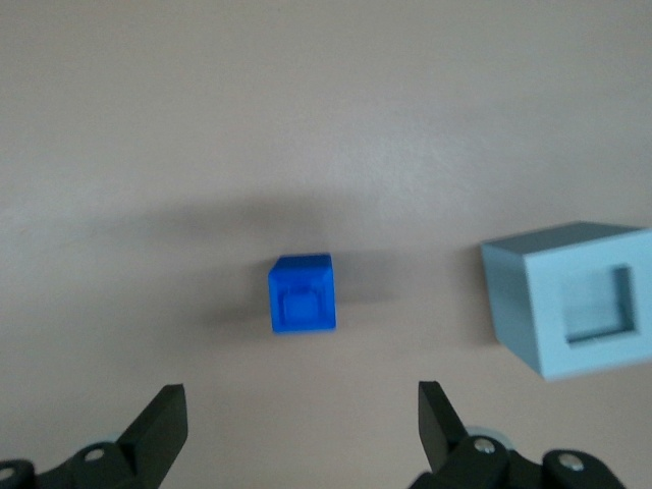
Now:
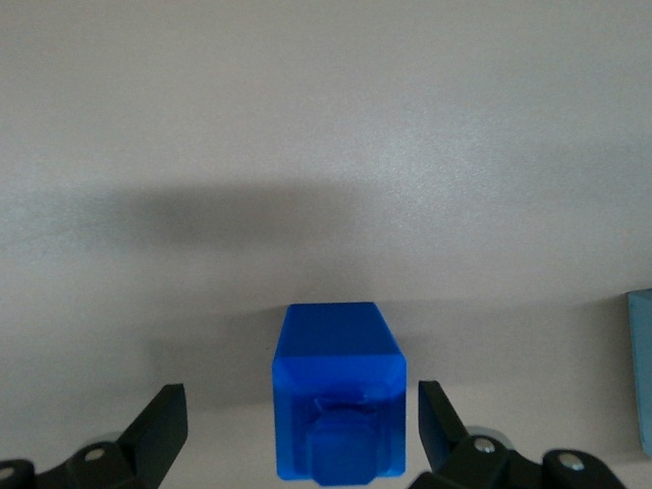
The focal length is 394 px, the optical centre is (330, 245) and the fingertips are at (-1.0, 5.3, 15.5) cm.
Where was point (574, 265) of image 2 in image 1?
[446, 226]
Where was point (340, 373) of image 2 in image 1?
[301, 275]
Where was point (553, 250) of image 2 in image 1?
[433, 218]
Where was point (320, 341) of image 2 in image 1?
[293, 265]
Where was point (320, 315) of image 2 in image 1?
[296, 258]
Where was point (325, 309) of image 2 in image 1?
[300, 256]
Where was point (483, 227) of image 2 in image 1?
[390, 206]
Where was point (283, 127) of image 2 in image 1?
[271, 153]
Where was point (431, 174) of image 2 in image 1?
[358, 177]
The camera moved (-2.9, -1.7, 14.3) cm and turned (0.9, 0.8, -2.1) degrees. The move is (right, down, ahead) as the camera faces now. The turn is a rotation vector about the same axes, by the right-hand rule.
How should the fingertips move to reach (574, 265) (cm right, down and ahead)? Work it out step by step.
Match in image 1: (446, 226)
Lens distortion: small
Without the rotation = (446, 226) rotated by (-0.9, -0.8, 2.1) degrees = (440, 236)
Disparity in x = 440 − 574 = -134 px
Pixels from centre = 440 − 330 = 110 px
Depth = (focal length × move right − pixels from centre × move ahead) ÷ disparity = (394 × (-2.9) − 110 × 14.3) ÷ (-134) = (-1142.6 − 1573) ÷ (-134) = -2715.6 ÷ (-134) = 20.3 cm
Right of the camera = (x − centre x) × depth ÷ focal length = (574 − 330) × 20.3 ÷ 394 = 12.6 cm
Down from the camera = (y − centre y) × depth ÷ focal length = (265 − 245) × 20.3 ÷ 394 = 1.0 cm
From the fingertips = (right, down, depth) − fingertips = (12.6, 1.0, 20.3) − (-1.0, 5.3, 15.5) = (13.6, -4.3, 4.8) cm
Between the fingers? no
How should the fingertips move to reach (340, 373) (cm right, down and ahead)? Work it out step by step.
Match in image 1: (301, 275)
Lens distortion: small
Without the rotation = (301, 275) rotated by (-0.9, -0.8, 2.1) degrees = (294, 280)
Disparity in y = 280 − 373 = -93 px
Pixels from centre = 280 − 245 = 35 px
Depth = (focal length × move down − pixels from centre × move ahead) ÷ disparity = (394 × (-1.7) − 35 × 14.3) ÷ (-93) = (-669.8 − 500.5) ÷ (-93) = -1170.3 ÷ (-93) = 12.6 cm
Right of the camera = (x − centre x) × depth ÷ focal length = (340 − 330) × 12.6 ÷ 394 = 0.3 cm
Down from the camera = (y − centre y) × depth ÷ focal length = (373 − 245) × 12.6 ÷ 394 = 4.1 cm
From the fingertips = (right, down, depth) − fingertips = (0.3, 4.1, 12.6) − (-1.0, 5.3, 15.5) = (1.3, -1.2, -2.9) cm
Between the fingers? maybe
